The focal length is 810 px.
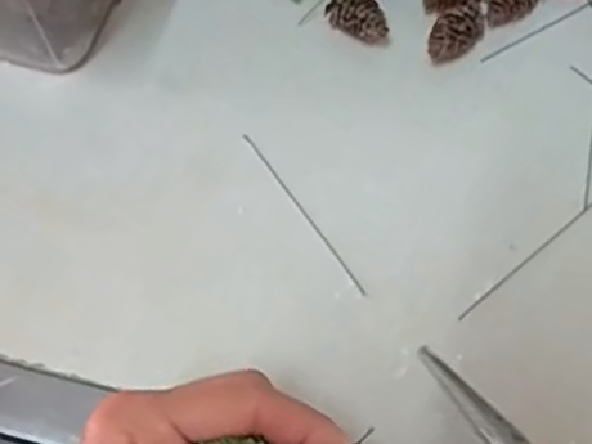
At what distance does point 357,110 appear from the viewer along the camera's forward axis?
1.334 feet

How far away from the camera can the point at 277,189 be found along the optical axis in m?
0.39

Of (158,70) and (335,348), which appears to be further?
(158,70)

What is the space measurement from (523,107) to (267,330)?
0.557 feet

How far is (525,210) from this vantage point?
0.38 m

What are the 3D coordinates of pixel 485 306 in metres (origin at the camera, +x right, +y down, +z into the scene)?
(0.084, 0.038, 0.358)

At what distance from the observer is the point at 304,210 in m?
0.39

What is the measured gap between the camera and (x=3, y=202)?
0.39m

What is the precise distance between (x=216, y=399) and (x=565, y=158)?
0.22 meters

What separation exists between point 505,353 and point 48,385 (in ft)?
0.65

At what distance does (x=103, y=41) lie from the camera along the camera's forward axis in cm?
42.4

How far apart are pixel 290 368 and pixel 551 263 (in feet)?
0.42

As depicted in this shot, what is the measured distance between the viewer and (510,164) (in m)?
0.39

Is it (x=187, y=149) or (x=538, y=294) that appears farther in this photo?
(x=187, y=149)

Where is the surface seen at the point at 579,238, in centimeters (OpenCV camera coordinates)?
(13.1, 0.8, 37.0)

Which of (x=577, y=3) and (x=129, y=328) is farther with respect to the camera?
(x=577, y=3)

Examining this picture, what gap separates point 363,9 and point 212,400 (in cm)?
22.4

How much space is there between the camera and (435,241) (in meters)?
0.37

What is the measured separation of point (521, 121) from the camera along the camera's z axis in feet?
1.30

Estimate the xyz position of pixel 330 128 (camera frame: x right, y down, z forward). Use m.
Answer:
(0.017, -0.047, 0.403)

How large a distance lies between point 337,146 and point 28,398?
7.26 inches
